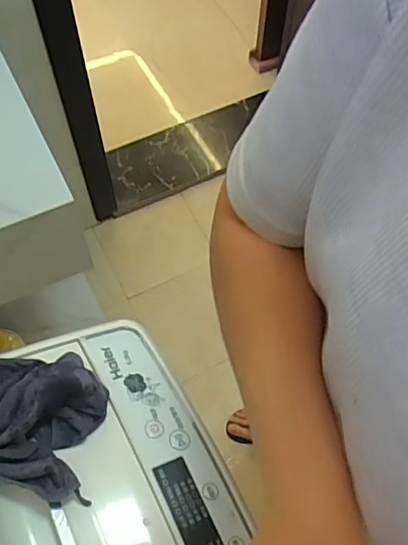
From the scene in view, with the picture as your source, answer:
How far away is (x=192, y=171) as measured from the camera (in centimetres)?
182.3

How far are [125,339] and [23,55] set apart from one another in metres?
0.840

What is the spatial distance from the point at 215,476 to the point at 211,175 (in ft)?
4.581

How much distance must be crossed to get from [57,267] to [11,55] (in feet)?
2.112

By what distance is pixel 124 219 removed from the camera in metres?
1.716

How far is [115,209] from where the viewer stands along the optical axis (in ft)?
5.593

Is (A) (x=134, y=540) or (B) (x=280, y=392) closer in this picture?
(B) (x=280, y=392)

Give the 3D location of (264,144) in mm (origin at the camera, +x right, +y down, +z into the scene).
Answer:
(36, -74, 331)

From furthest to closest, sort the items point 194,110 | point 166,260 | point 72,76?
1. point 194,110
2. point 166,260
3. point 72,76

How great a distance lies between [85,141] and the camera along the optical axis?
147.8cm

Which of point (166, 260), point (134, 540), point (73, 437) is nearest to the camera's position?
point (73, 437)

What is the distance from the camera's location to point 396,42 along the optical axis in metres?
0.213

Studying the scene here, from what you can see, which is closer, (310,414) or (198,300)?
(310,414)

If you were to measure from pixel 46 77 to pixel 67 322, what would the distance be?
0.544m

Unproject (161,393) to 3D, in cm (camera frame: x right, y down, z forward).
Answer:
(-4.6, 13.0, 56.0)

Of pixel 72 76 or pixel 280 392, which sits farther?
pixel 72 76

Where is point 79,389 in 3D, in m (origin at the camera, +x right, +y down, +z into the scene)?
(-0.119, 0.112, 0.498)

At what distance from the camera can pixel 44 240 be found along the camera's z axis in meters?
0.682

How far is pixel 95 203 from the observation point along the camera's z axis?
164.2 cm

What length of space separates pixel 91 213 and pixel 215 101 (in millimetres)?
1003

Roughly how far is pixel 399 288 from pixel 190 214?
1549mm

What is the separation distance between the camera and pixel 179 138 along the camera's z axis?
1865 millimetres

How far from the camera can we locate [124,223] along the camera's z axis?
170.6cm
